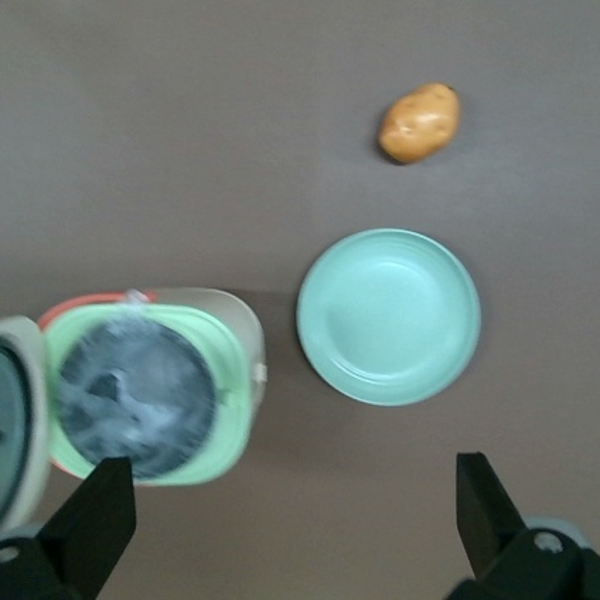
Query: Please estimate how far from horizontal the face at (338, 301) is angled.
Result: 3 deg.
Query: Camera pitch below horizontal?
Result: 80 deg.
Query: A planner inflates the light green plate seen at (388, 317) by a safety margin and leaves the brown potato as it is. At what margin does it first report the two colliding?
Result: 7.4 cm.
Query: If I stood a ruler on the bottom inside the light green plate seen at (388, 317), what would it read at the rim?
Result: 1.7 cm.
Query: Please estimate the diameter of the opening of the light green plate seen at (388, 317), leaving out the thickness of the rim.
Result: 18.8 cm.
